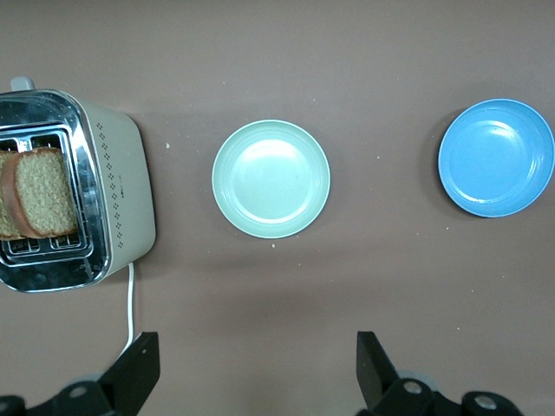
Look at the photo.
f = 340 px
The toaster @ (97, 139) lies roughly 376 mm from the fingertips.
In the wrist camera image, the vertical offset of the bread slice @ (35, 184) from the gripper's pointing line is 74 mm up.
Measured from the fingertips, the mint-green plate @ (270, 172) is 437 mm away.
Only counting the approach direction, the bread slice @ (35, 184) is forward of the fingertip plane by 227 mm.
Compared with the fingertips, the bread slice @ (35, 184) sits off to the side by 272 mm left.
